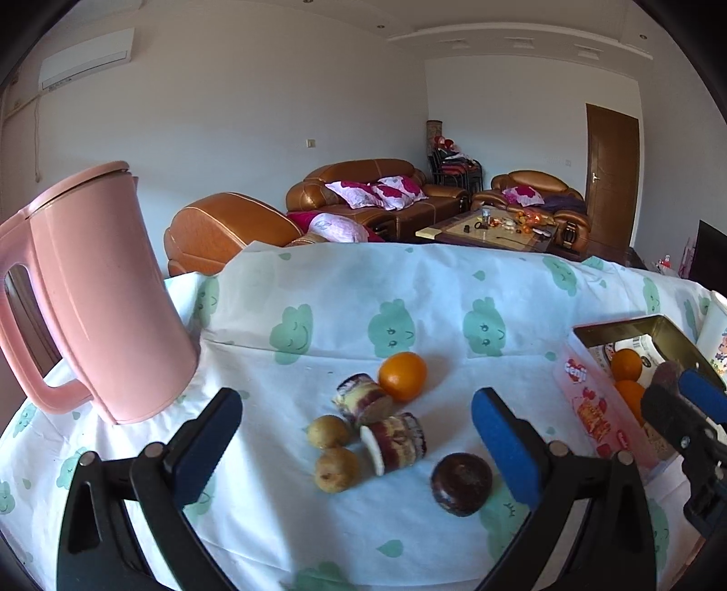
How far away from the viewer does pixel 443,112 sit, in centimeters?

349.6 centimeters

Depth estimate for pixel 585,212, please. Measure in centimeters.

241.2 centimeters

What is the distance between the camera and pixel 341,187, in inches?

89.5 inches

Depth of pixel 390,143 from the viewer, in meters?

3.228 meters

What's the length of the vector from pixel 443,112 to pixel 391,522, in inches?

194.6 inches

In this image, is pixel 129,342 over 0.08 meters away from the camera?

Yes

